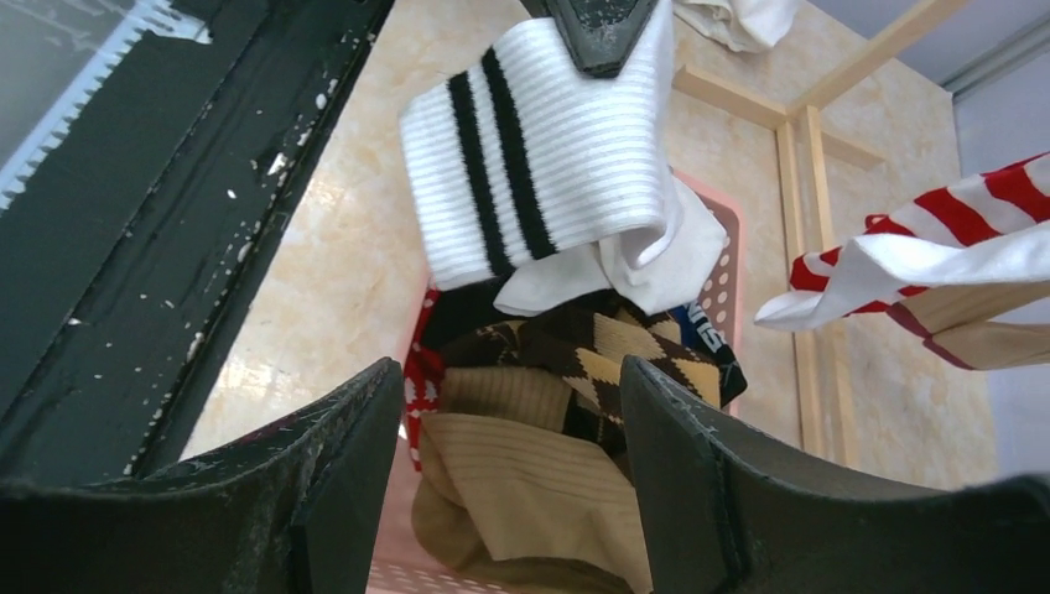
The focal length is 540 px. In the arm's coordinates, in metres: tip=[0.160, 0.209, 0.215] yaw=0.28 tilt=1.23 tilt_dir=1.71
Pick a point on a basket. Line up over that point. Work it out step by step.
Basket: at (410, 568)
Where the gripper would land: (385, 434)
Error right in the picture ≈ 0.016 m
Error up in the picture ≈ -0.073 m
Picture right, in the arm's axes = (cos(yaw), sin(yaw)) = (cos(0.28), sin(0.28)) = (0.961, 0.276)
Picture up, in the arm's axes = (-sin(yaw), cos(yaw)) = (-0.276, 0.961)
Move = error right * picture right + error up * picture up = 0.016 * (0.961, 0.276) + (-0.073) * (-0.276, 0.961) = (0.036, -0.066) m
Target = tip + move = (0.160, 0.209) + (0.036, -0.066) = (0.196, 0.143) m
Distance to move = sqrt(0.036^2 + (-0.066)^2) = 0.075 m
Lined up before moving (within 0.02 m)? 0.075 >= 0.02, so no
